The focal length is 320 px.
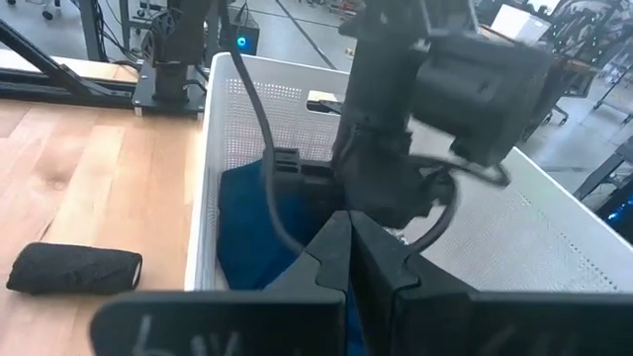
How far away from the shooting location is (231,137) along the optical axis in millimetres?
366

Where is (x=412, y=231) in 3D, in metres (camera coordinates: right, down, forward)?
(0.127, 0.070, 0.417)

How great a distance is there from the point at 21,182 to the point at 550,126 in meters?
4.550

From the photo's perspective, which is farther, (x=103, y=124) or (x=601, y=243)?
(x=103, y=124)

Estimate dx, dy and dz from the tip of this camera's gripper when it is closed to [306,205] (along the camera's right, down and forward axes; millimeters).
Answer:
(-19, 5, 174)

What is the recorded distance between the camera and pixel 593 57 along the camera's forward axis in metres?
3.296

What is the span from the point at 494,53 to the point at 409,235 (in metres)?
0.274

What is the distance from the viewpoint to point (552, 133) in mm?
3491

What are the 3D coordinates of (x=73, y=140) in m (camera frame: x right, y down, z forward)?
(-0.371, -0.057, 0.485)

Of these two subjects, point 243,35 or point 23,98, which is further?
point 243,35

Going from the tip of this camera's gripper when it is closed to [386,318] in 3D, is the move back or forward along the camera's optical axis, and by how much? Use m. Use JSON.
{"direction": "back", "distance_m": 0.043}

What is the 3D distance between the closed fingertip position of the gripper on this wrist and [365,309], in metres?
0.031

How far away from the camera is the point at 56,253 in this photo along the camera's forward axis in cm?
30.8

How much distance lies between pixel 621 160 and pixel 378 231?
3151mm

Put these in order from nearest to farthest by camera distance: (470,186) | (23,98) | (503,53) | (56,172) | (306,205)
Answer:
1. (503,53)
2. (306,205)
3. (470,186)
4. (56,172)
5. (23,98)

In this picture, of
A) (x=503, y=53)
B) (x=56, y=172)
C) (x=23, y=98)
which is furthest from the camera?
(x=23, y=98)

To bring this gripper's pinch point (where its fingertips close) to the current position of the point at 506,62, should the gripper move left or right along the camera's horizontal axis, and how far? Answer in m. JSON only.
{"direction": "right", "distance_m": 0.103}

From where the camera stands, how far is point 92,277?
30.7cm

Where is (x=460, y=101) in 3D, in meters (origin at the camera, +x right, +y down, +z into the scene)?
(0.089, -0.047, 0.195)

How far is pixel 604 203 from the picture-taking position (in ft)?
7.686

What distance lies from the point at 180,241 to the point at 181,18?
344mm

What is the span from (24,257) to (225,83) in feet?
0.828

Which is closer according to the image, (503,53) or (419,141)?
(503,53)

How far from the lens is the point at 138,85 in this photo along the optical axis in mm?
606

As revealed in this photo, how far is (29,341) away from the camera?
0.908 ft

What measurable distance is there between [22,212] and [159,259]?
0.559 feet

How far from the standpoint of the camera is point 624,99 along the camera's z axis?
3980 millimetres
